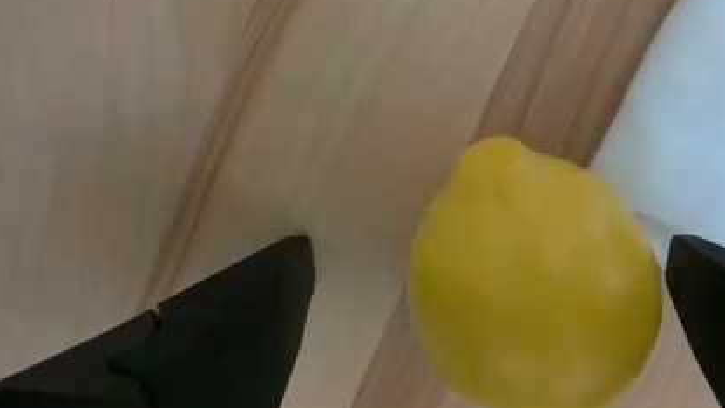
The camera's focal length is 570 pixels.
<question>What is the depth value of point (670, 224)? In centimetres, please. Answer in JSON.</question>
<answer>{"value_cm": 12.3}</answer>
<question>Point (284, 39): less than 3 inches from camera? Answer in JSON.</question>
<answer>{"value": false}</answer>
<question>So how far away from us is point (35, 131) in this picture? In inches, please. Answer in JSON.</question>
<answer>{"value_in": 4.0}</answer>
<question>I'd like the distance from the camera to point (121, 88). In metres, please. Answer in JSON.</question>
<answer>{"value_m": 0.101}</answer>
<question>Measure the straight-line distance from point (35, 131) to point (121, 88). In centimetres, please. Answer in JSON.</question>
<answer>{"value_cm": 1.5}</answer>
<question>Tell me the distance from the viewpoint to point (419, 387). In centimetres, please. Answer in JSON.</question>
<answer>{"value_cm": 12.9}</answer>
